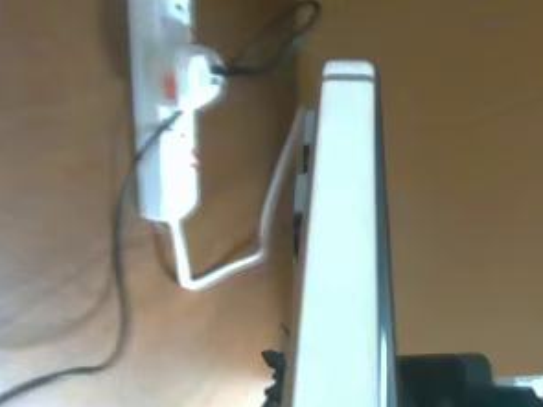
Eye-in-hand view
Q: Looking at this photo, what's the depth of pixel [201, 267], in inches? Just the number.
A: 26.0
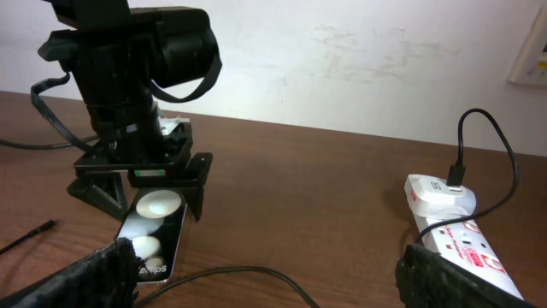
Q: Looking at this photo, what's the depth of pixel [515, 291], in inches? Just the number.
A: 10.3
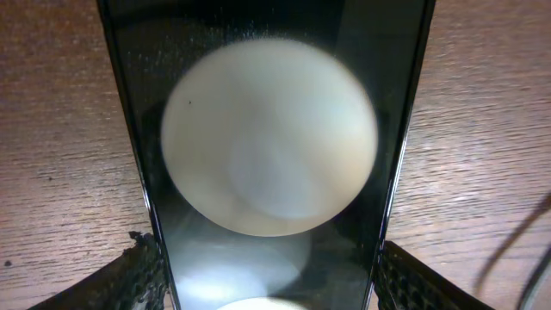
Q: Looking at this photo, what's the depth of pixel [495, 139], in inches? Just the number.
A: 4.5
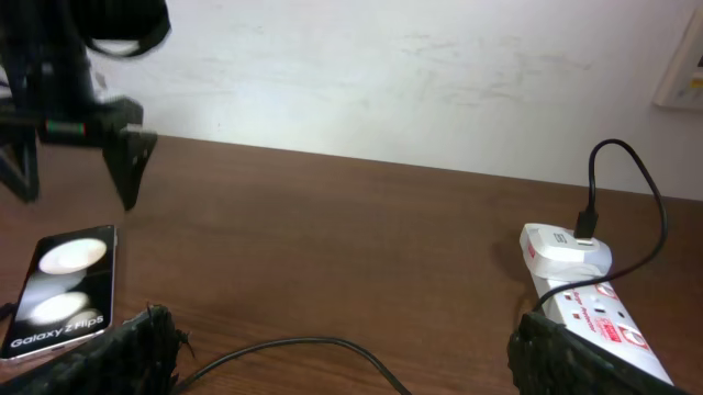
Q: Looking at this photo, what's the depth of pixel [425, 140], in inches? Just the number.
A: 23.9
